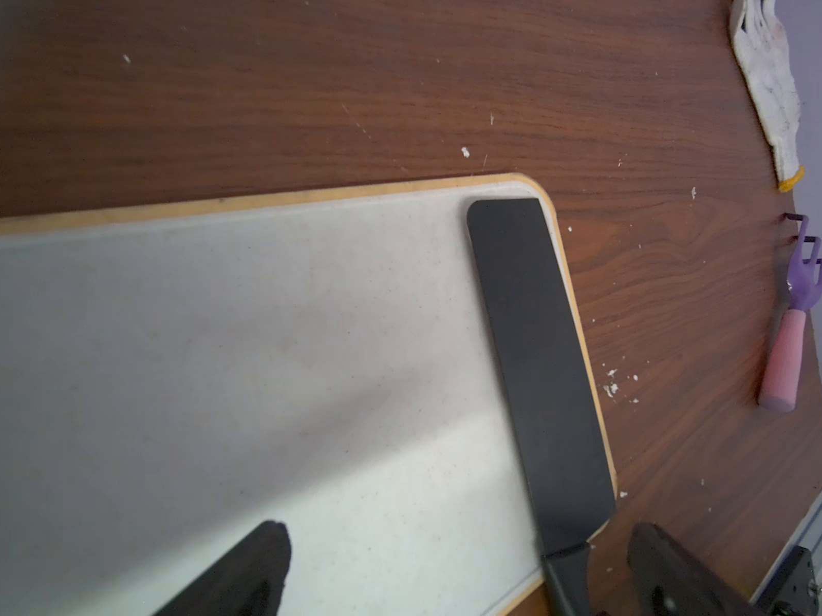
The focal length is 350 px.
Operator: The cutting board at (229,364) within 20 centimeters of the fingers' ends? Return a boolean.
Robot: True
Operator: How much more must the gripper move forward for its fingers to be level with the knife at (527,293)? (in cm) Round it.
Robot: Approx. 11 centimeters.
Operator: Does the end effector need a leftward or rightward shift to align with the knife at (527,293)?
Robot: Pretty sure it's right.
